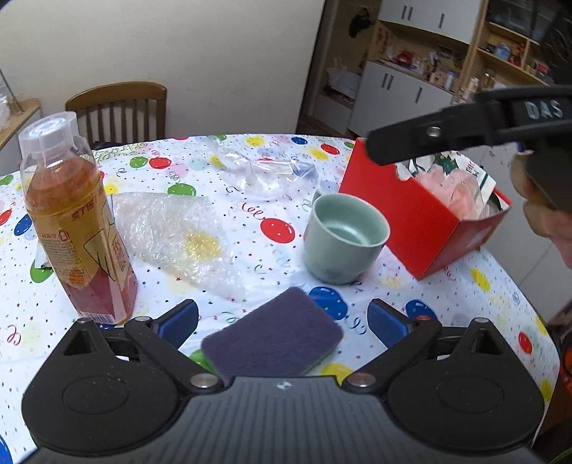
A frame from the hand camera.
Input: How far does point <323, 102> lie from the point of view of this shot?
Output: The camera is 281.1 centimetres from point <323, 102>.
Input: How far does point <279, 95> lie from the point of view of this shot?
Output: The camera is 121.7 centimetres from point <279, 95>.
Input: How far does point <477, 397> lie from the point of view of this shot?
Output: The camera is 4.2 centimetres from point <477, 397>.
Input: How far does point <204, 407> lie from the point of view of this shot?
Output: The camera is 4.9 centimetres from point <204, 407>.
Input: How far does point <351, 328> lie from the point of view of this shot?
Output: The camera is 25.9 centimetres from point <351, 328>.
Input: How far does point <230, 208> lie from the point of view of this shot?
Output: The camera is 36.7 centimetres from point <230, 208>.
